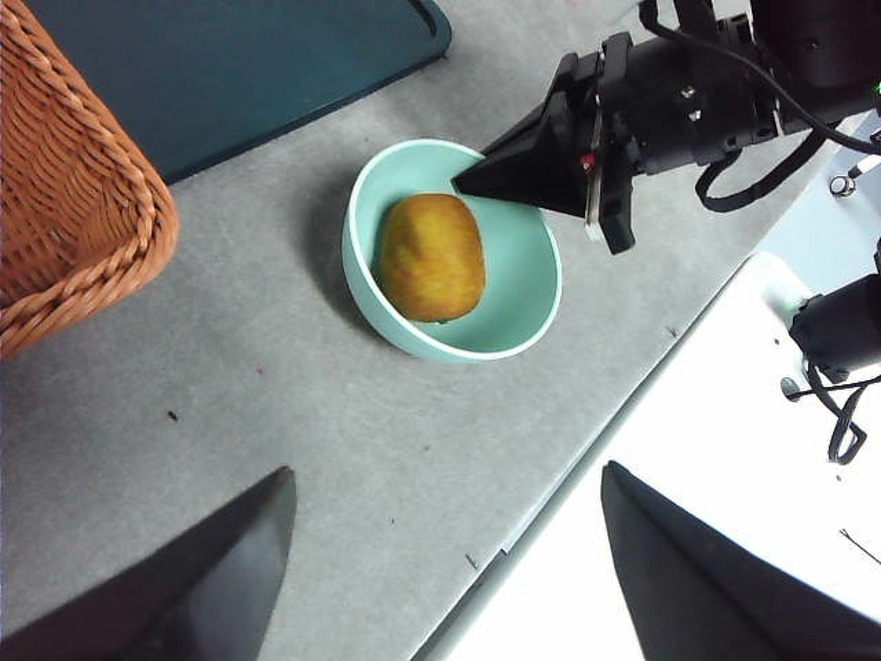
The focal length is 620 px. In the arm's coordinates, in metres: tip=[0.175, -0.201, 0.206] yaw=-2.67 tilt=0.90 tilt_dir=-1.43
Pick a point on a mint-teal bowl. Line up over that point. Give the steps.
Mint-teal bowl: at (530, 295)
Going straight down, the gripper lands at: (293, 579)
Error right in the picture ~ 0.102 m
Error up in the picture ~ 0.140 m
Picture right, in the arm's axes = (cos(yaw), sin(yaw)) = (cos(-2.67), sin(-2.67)) = (-0.891, -0.454)
Picture up, in the arm's axes = (-sin(yaw), cos(yaw)) = (0.454, -0.891)
Move = error right * picture right + error up * picture up = 0.102 * (-0.891, -0.454) + 0.140 * (0.454, -0.891) = (-0.027, -0.171) m
Goal = tip + move = (0.175, -0.201) + (-0.027, -0.171) = (0.148, -0.372) m
Length of the move = sqrt((-0.027)**2 + (-0.171)**2) = 0.173 m
Lined up to begin with (within 0.02 m)? 0.173 >= 0.02, so no
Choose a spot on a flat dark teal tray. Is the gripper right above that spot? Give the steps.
Flat dark teal tray: at (219, 68)
Going straight down, the gripper lands at: (293, 579)
Error right in the picture ~ -0.074 m
Error up in the picture ~ 0.261 m
Picture right, in the arm's axes = (cos(yaw), sin(yaw)) = (cos(-2.67), sin(-2.67)) = (-0.891, -0.454)
Picture up, in the arm's axes = (-sin(yaw), cos(yaw)) = (0.454, -0.891)
Move = error right * picture right + error up * picture up = -0.074 * (-0.891, -0.454) + 0.261 * (0.454, -0.891) = (0.184, -0.199) m
Goal = tip + move = (0.175, -0.201) + (0.184, -0.199) = (0.359, -0.400) m
Length of the move = sqrt(0.184**2 + (-0.199)**2) = 0.271 m
Lined up (within 0.02 m)? 0.271 >= 0.02, so no
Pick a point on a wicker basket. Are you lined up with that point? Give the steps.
Wicker basket: at (68, 194)
Going straight down, the gripper lands at: (293, 579)
Error right in the picture ~ -0.118 m
Error up in the picture ~ 0.143 m
Picture right, in the arm's axes = (cos(yaw), sin(yaw)) = (cos(-2.67), sin(-2.67)) = (-0.891, -0.454)
Picture up, in the arm's axes = (-sin(yaw), cos(yaw)) = (0.454, -0.891)
Move = error right * picture right + error up * picture up = -0.118 * (-0.891, -0.454) + 0.143 * (0.454, -0.891) = (0.170, -0.074) m
Goal = tip + move = (0.175, -0.201) + (0.170, -0.074) = (0.345, -0.275) m
Length of the move = sqrt(0.170**2 + (-0.074)**2) = 0.185 m
Lined up (within 0.02 m)? 0.185 >= 0.02, so no
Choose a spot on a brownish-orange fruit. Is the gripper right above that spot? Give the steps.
Brownish-orange fruit: at (432, 259)
Going straight down, the gripper lands at: (293, 579)
Error right in the picture ~ 0.044 m
Error up in the picture ~ 0.146 m
Picture right, in the arm's axes = (cos(yaw), sin(yaw)) = (cos(-2.67), sin(-2.67)) = (-0.891, -0.454)
Picture up, in the arm's axes = (-sin(yaw), cos(yaw)) = (0.454, -0.891)
Move = error right * picture right + error up * picture up = 0.044 * (-0.891, -0.454) + 0.146 * (0.454, -0.891) = (0.027, -0.150) m
Goal = tip + move = (0.175, -0.201) + (0.027, -0.150) = (0.202, -0.351) m
Length of the move = sqrt(0.027**2 + (-0.150)**2) = 0.152 m
Lined up (within 0.02 m)? 0.152 >= 0.02, so no
